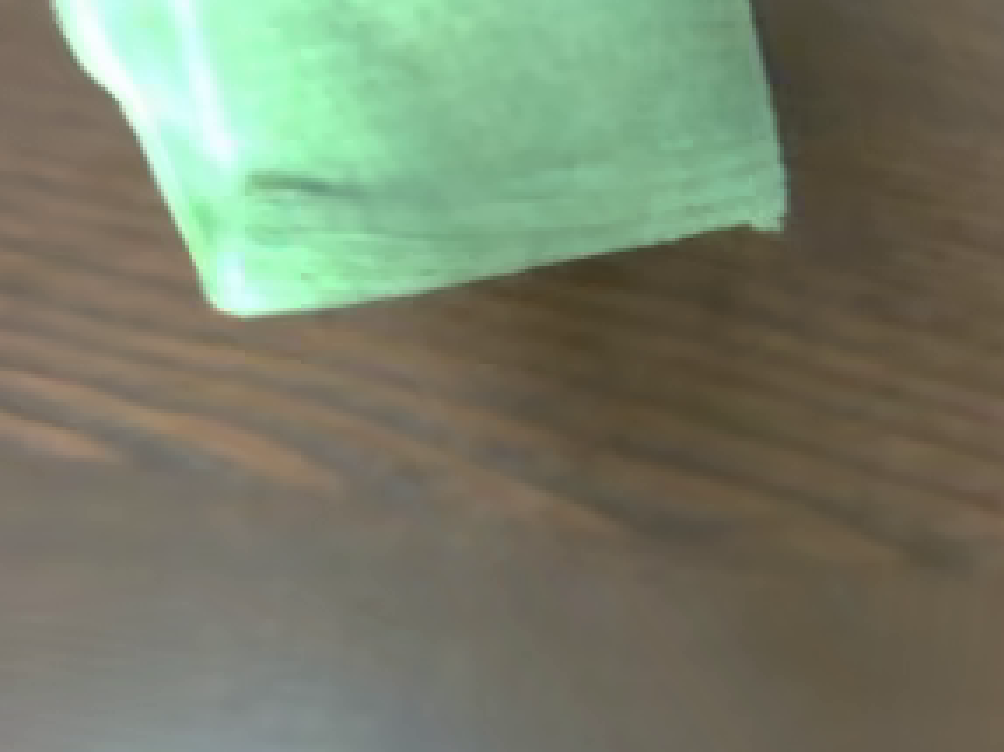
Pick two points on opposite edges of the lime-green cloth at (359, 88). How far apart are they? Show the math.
Actual size ≈ 16.4 cm
Endpoints: (133, 126), (751, 23)
Size in the image = √((751 − 133)² + (126 − 23)²) = 627 px
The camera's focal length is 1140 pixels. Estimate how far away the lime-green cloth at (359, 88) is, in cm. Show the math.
Distance = focal length × actual size ÷ size in the image = 1140 × 16.4 ÷ 627 = 29.8 cm
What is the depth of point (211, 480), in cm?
30.9
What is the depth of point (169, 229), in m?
0.312
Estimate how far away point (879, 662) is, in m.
0.333
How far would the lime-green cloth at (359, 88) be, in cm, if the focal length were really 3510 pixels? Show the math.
Distance = focal length × actual size ÷ size in the image = 3510 × 16.4 ÷ 627 = 91.8 cm
